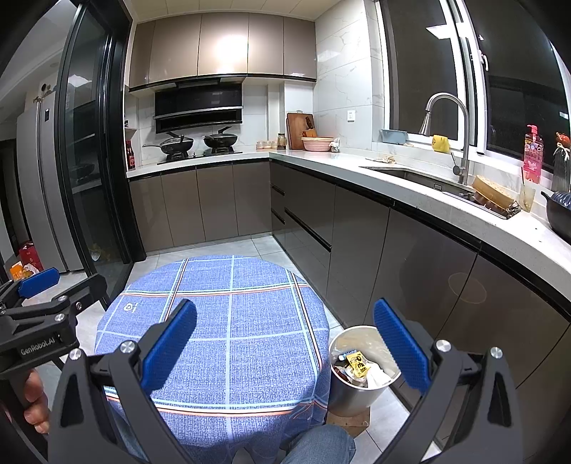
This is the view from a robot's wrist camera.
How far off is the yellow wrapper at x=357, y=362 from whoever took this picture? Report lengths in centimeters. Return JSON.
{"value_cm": 48.8}
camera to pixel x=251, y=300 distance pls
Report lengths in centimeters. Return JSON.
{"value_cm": 50.2}
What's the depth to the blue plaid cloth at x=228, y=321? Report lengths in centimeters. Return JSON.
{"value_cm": 43.6}
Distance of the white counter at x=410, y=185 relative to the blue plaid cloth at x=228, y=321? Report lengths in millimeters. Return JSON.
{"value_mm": 626}
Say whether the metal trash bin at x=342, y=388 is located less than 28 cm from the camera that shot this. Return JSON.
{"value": false}
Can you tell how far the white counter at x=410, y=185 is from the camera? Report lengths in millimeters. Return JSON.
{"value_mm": 583}
